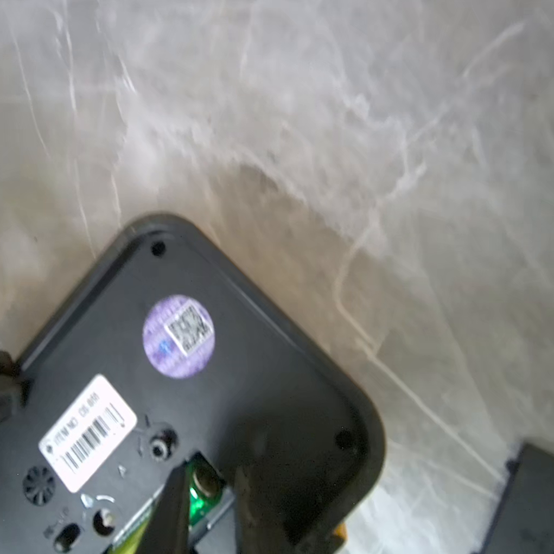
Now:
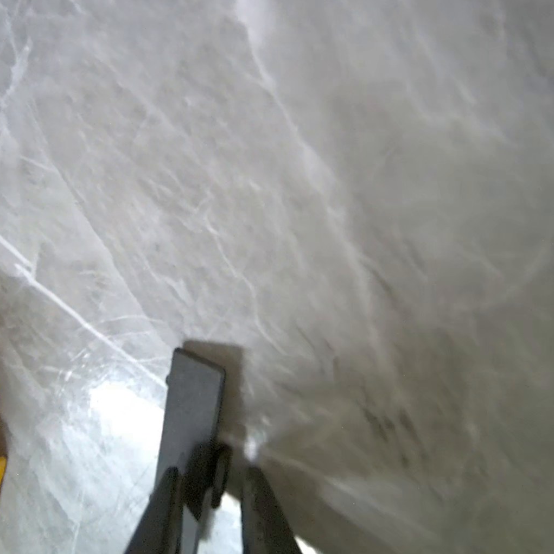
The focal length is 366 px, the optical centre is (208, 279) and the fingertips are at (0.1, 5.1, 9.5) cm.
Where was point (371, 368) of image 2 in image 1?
out of view
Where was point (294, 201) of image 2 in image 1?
out of view
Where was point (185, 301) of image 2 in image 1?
[529, 412]
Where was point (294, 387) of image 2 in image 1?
out of view
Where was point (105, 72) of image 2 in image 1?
[496, 220]
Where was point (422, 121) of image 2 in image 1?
out of view
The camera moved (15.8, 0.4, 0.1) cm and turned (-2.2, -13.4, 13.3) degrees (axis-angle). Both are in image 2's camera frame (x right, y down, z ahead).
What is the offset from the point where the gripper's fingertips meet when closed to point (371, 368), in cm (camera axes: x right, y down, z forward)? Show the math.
In image 1: out of view, so can't triangulate
Depth ≈ 8.5 cm
Right of the camera ≈ 3.8 cm
Down from the camera ≈ 1.9 cm
Offset = (right, down, depth) − fingertips = (3.8, 1.9, 8.5) − (0.1, 5.1, 9.5) = (3.7, -3.2, -1.0) cm
Is that point where the fingertips would close? no
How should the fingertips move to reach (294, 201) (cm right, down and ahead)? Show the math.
In image 1: out of view, so can't triangulate
Depth ≈ 8.9 cm
Right of the camera = (x − centre x) × depth ÷ focal length = (294 − 208) × 8.9 ÷ 366 = 2.1 cm
Down from the camera = (y − centre y) × depth ÷ focal length = (201 − 279) × 8.9 ÷ 366 = -1.9 cm
Offset = (right, down, depth) − fingertips = (2.1, -1.9, 8.9) − (0.1, 5.1, 9.5) = (2.0, -7.0, -0.6) cm
Is that point where the fingertips would close? no
